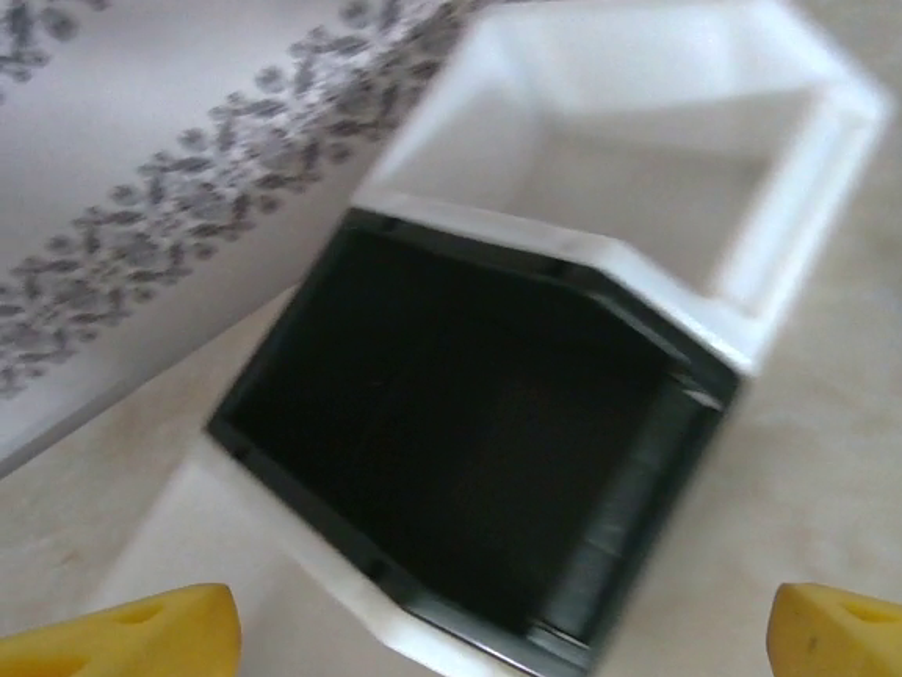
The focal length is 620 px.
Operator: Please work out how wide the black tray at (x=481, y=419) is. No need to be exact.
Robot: About 5in
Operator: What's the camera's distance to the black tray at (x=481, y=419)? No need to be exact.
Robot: About 11in
